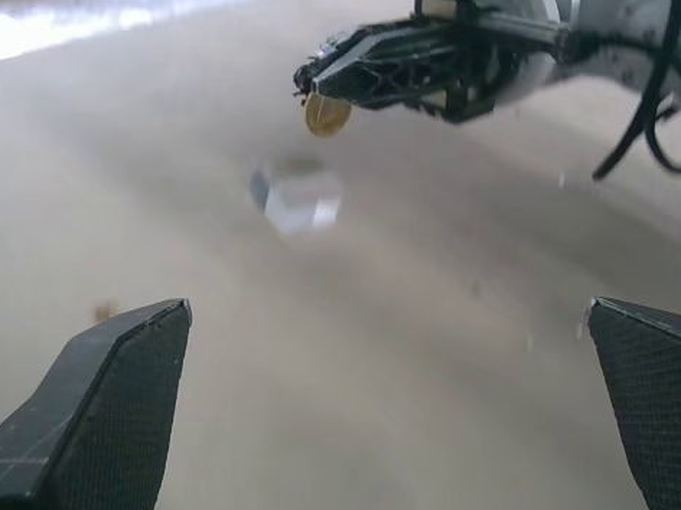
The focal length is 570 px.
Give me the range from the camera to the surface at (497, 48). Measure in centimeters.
I'd estimate 24.7 centimeters.
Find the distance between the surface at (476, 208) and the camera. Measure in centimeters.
Around 31.3 centimeters.
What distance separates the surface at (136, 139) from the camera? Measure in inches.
10.8 inches, roughly.
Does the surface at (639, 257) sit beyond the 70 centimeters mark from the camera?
no
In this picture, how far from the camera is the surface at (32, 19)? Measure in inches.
Depth: 13.2 inches.
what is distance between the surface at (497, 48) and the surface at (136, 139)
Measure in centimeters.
17.0 centimeters or so.
